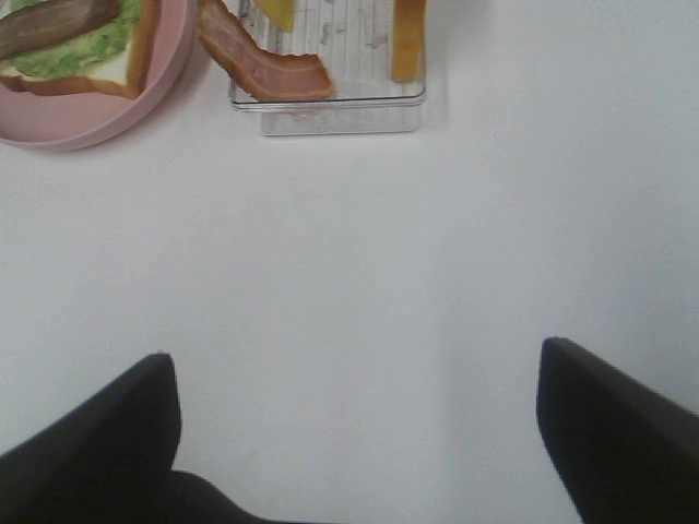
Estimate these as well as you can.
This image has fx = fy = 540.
If the gripper and the sandwich @ (105, 59) were listed in the camera's left-to-right order, would the sandwich @ (105, 59) come last?
[a] yes
[b] no
b
If you tore the picture into two strips with a vertical tear separating the bacon @ (273, 76) from the sandwich @ (105, 59), which strip would the bacon @ (273, 76) be on, the left or right strip?
[a] left
[b] right
b
If this photo were mirrored horizontally, which would appear on the left, the bacon @ (273, 76) or the bread slice @ (120, 76)?
[a] the bread slice
[b] the bacon
b
